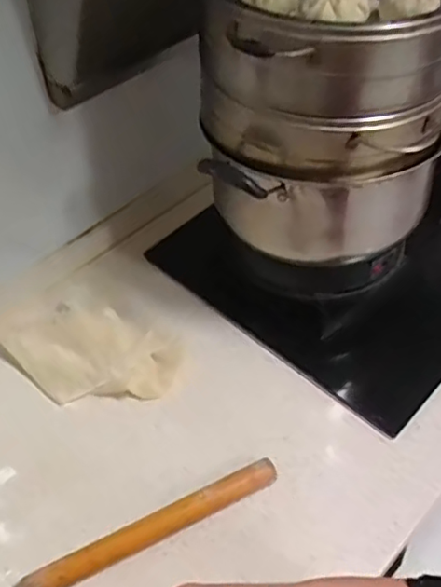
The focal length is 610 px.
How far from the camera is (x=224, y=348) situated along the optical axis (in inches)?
32.17

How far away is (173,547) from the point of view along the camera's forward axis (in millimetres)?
653

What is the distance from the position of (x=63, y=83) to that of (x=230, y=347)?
391 millimetres

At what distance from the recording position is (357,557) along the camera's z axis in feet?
2.130

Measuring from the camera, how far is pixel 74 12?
60.3cm

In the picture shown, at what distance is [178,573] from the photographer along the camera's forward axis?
63.6 centimetres

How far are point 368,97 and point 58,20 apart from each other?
13.38 inches

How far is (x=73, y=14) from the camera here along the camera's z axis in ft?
1.992

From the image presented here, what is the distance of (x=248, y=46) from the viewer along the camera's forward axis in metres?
0.518

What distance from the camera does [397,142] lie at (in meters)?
0.589

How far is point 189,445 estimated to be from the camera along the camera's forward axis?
2.400 feet

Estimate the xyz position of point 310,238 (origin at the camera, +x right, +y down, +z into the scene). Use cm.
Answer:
(11.2, -7.0, 76.8)

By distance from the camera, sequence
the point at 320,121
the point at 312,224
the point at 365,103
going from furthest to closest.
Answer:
the point at 312,224 > the point at 365,103 > the point at 320,121

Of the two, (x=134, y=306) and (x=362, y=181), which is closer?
(x=362, y=181)

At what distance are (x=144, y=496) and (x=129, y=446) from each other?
63 mm

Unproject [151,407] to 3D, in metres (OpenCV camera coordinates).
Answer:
(-0.085, 0.140, 0.756)

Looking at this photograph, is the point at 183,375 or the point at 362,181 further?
the point at 183,375

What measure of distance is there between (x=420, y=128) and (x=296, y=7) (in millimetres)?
185

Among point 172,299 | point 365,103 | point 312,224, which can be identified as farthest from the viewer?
point 172,299

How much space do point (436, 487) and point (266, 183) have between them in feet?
1.256

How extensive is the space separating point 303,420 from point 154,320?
0.251 metres

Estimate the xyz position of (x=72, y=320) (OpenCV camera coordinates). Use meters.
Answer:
(-0.194, 0.035, 0.798)

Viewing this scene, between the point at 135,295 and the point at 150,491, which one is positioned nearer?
the point at 150,491
